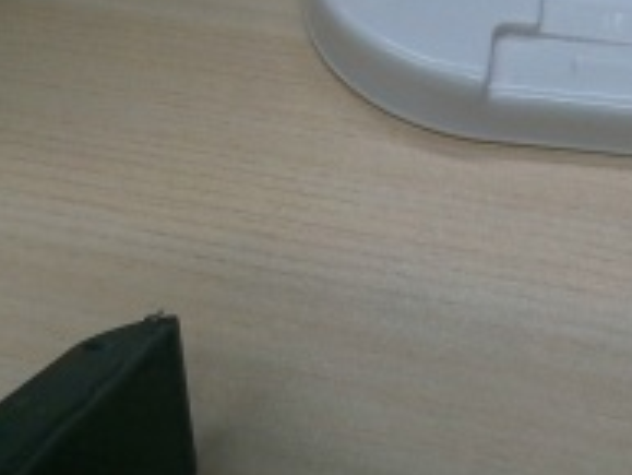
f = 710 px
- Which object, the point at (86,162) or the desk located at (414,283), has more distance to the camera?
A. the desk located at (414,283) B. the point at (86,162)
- B. the point at (86,162)
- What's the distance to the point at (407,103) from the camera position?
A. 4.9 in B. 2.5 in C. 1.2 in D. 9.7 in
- A. 4.9 in
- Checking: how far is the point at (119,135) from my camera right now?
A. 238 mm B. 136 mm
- B. 136 mm
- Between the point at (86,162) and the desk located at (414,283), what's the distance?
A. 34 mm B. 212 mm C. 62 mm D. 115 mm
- C. 62 mm
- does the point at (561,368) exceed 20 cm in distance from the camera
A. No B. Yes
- A. No
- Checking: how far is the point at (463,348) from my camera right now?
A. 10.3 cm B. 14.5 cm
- A. 10.3 cm
